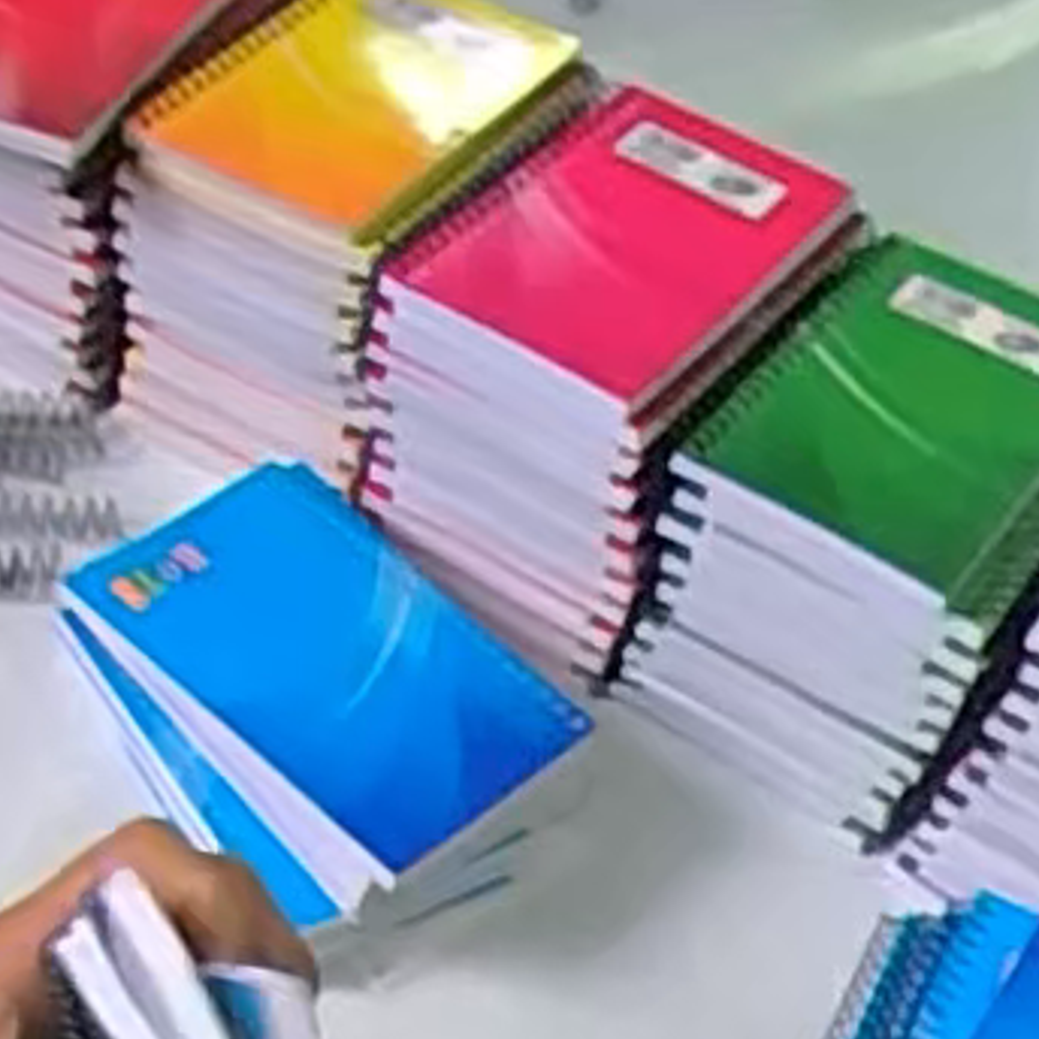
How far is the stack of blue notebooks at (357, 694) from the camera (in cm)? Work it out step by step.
Edges: (107, 549), (469, 863)
True span ≈ 13.2 cm
Span in pixels = √((469 − 107)² + (863 − 549)²) = 479 px
Focal length ≈ 2040 px
Depth = focal length × true span ÷ span in pixels = 2040 × 13.2 ÷ 479 = 56.2 cm
